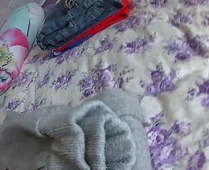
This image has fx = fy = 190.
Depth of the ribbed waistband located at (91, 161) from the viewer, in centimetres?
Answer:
12.0 centimetres.
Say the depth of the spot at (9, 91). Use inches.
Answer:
18.5 inches.
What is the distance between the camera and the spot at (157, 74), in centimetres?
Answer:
24.7 centimetres.
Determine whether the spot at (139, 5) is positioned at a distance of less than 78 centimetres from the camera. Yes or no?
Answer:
Yes.
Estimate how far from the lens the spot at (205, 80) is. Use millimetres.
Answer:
204 millimetres.
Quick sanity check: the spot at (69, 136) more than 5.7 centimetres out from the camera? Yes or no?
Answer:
Yes.
